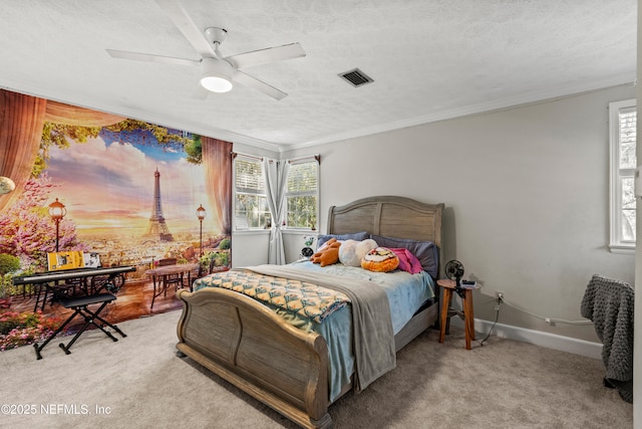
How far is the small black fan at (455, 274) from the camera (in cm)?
290.9
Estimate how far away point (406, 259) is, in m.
3.16
